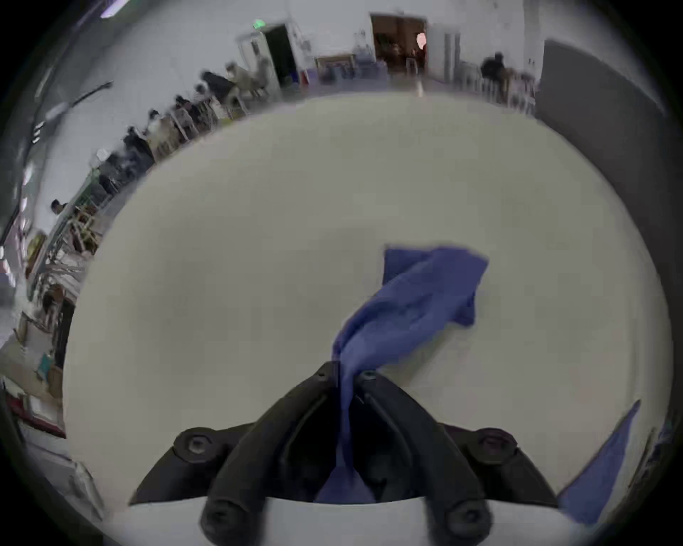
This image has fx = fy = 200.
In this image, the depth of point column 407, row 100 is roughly 471 mm.
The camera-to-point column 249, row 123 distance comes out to 579 mm.
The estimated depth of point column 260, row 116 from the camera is 603 mm.
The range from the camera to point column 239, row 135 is 526 mm.
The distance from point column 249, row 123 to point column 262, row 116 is 61 mm.
